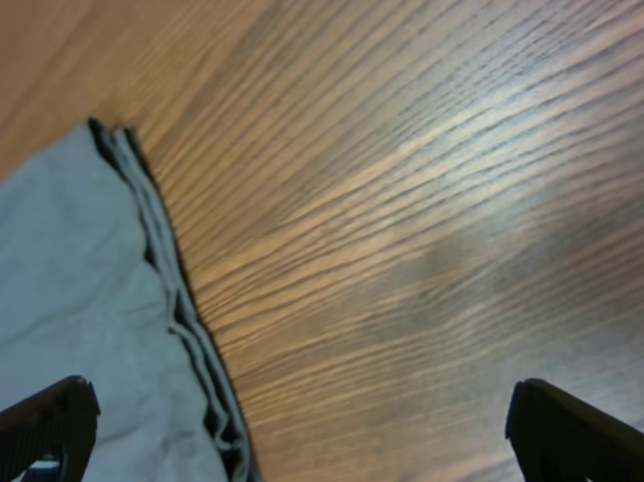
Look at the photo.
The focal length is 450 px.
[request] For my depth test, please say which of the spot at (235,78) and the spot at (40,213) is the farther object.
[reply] spot at (40,213)
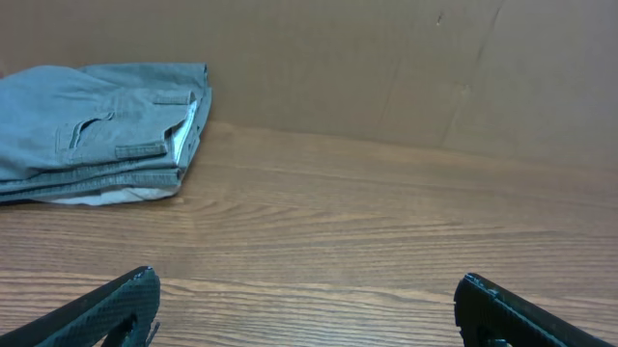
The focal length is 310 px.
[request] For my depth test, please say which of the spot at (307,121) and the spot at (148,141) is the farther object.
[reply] spot at (307,121)
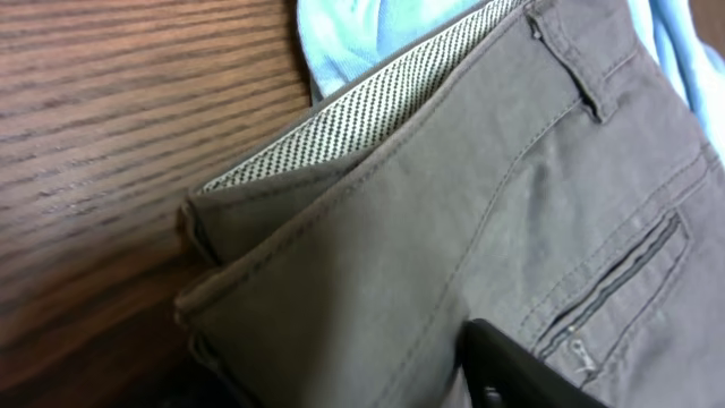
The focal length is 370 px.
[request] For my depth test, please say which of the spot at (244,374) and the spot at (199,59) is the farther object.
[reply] spot at (199,59)
